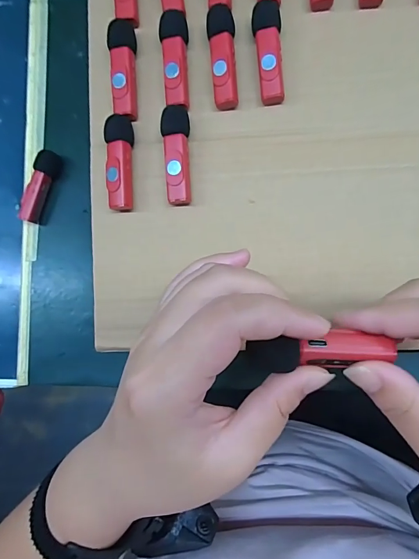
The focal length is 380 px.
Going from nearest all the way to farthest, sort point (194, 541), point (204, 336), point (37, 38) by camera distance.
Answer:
point (204, 336) → point (194, 541) → point (37, 38)

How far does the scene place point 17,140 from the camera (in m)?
0.365

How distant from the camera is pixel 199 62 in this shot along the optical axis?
0.908ft

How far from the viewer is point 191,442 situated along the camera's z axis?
143 millimetres

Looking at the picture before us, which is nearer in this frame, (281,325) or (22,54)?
(281,325)

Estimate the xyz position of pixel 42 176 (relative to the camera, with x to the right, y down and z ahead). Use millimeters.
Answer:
(-146, -90, 345)

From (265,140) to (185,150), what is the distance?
0.185ft

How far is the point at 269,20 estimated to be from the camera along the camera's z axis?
263 millimetres

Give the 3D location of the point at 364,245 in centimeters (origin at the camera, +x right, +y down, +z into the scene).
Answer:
(10.8, -2.3, 25.8)

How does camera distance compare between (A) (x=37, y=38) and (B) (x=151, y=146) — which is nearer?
(B) (x=151, y=146)

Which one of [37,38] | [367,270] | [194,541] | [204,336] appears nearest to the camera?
[204,336]

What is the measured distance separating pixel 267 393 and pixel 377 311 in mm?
59

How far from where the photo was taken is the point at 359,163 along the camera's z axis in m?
0.259

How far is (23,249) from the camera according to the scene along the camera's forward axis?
35.6 centimetres

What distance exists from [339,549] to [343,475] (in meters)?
0.112

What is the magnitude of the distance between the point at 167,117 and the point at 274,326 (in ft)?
0.622

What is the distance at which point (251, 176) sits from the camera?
26.7cm

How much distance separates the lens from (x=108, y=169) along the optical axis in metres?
0.266

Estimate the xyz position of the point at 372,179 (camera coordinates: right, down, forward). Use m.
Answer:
(0.113, -0.069, 0.258)

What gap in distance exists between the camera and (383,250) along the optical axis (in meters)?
0.256

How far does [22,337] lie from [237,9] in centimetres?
31.8

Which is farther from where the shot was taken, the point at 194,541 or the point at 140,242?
the point at 140,242
